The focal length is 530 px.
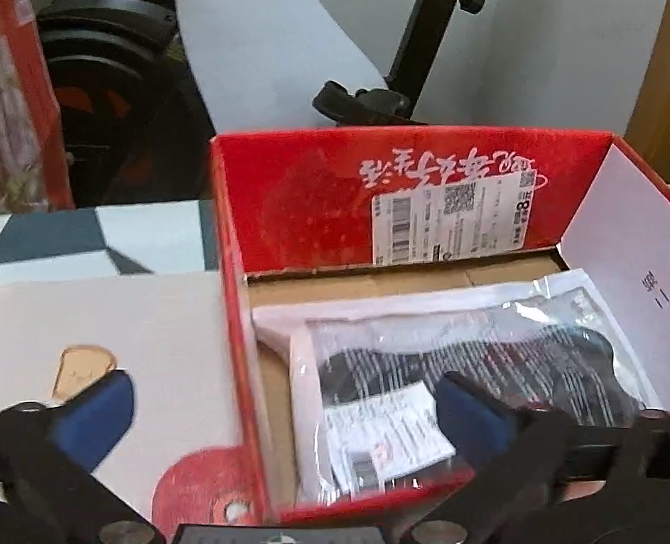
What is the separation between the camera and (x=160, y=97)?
80.8 centimetres

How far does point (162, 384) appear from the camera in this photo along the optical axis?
32.4 centimetres

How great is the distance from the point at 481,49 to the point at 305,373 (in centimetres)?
109.8

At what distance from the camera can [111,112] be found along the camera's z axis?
81.3 centimetres

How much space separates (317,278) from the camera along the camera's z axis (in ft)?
1.301

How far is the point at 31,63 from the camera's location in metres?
0.602

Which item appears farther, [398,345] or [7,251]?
[7,251]

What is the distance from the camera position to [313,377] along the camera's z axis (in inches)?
11.43

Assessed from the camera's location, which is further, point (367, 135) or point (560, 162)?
point (560, 162)

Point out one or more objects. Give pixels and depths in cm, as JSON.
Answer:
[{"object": "black exercise bike", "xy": [123, 8], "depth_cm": 70.4}, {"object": "red cardboard box", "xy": [294, 186], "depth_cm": 33.5}]

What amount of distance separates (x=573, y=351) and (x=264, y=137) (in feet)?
0.802

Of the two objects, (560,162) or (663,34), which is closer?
(560,162)

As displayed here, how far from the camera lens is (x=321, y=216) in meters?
0.355

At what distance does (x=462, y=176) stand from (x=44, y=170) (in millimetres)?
584

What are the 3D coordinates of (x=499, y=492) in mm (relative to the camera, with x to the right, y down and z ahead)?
(24, 32, 70)

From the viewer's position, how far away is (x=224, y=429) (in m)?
0.307

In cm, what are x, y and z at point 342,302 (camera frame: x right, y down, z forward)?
(0.5, 2.0, 34.2)

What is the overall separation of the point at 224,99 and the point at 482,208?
0.502 metres
